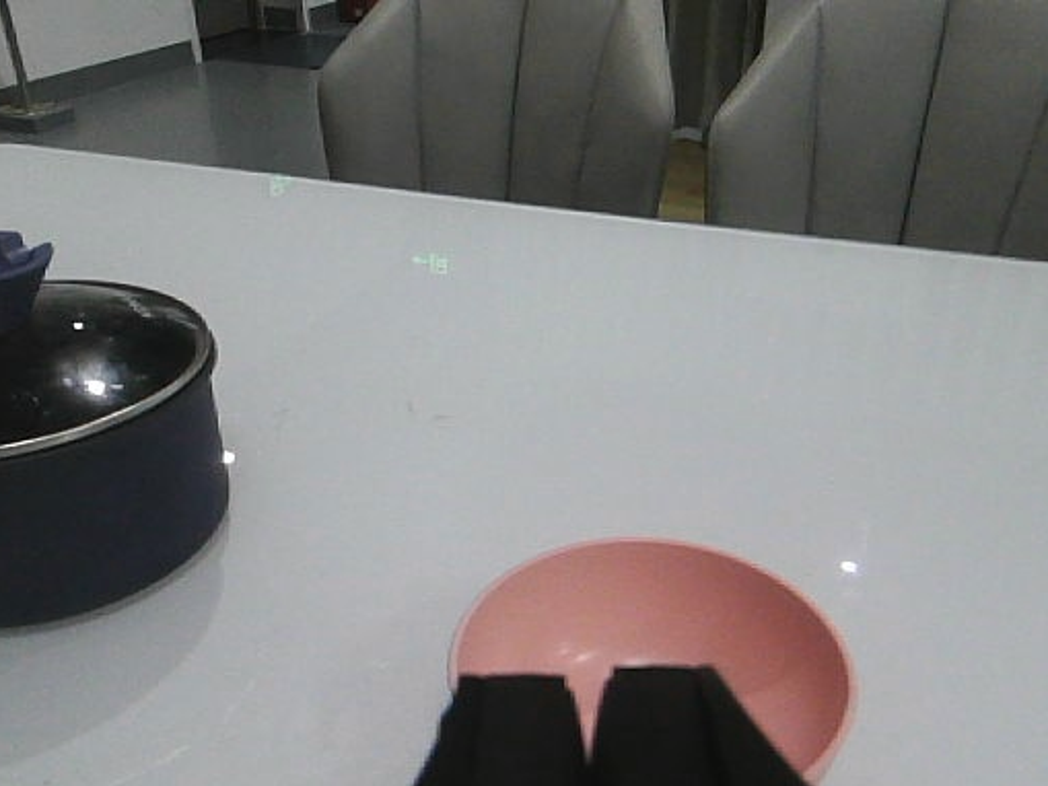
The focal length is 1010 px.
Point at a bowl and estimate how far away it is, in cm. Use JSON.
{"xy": [585, 608], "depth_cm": 39.7}
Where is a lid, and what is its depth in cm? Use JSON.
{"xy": [101, 354], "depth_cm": 44.1}
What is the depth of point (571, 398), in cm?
61.7
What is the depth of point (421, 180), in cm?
139.1
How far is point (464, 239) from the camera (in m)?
0.855
